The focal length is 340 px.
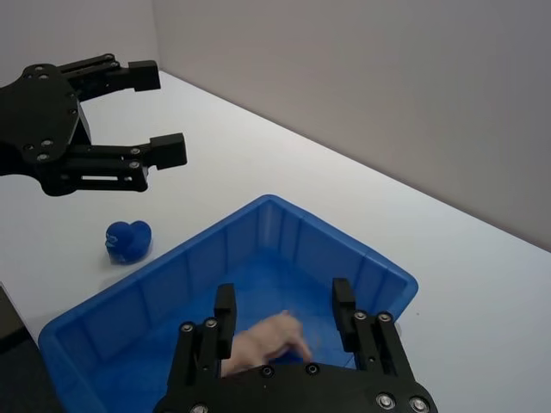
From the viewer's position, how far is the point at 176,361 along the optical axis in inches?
5.03

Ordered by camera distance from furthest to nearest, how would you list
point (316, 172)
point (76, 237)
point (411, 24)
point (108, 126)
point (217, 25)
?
point (217, 25) → point (108, 126) → point (316, 172) → point (411, 24) → point (76, 237)

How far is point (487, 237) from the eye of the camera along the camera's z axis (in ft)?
1.470

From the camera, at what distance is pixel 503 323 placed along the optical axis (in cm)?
34.5

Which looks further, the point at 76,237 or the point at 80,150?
the point at 76,237

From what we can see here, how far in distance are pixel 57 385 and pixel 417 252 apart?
38.0 cm

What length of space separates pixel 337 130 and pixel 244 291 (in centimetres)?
35.4

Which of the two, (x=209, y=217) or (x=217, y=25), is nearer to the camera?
(x=209, y=217)

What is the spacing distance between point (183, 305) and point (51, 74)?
0.220 m

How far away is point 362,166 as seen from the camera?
0.567 metres

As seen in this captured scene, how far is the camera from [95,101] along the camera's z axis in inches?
27.15

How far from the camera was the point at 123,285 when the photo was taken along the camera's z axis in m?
0.263

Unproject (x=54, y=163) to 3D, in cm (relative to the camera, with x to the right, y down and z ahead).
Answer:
(-10.7, -2.1, 16.4)

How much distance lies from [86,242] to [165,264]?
0.556 feet

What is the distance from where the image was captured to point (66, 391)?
0.203 m

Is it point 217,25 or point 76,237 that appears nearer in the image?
point 76,237

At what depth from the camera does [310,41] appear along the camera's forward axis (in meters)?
0.550

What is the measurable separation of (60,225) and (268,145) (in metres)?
0.340

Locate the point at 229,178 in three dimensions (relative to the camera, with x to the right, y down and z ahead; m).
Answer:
(-0.067, -0.043, 0.514)

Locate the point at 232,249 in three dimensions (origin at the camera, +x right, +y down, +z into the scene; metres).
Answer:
(-0.042, 0.044, 0.352)

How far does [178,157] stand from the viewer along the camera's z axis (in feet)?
0.631

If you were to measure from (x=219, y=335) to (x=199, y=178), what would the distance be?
39.1 cm

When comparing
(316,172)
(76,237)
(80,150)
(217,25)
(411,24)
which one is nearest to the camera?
(80,150)
